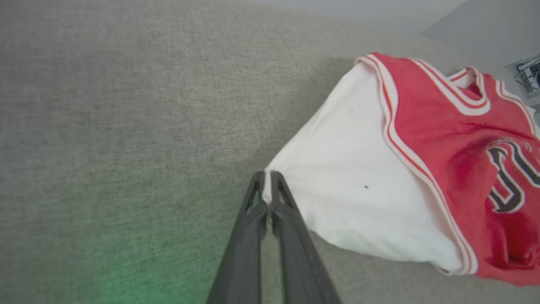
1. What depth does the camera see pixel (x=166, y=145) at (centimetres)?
around 11.9 centimetres
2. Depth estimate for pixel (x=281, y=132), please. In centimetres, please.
around 15.1 centimetres
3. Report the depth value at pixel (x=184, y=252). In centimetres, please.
around 10.5 centimetres
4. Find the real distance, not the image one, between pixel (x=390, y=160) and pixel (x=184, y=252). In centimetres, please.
around 15.8 centimetres
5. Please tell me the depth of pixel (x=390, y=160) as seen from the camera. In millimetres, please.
around 164 millimetres
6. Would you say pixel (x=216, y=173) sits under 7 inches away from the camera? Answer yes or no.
yes
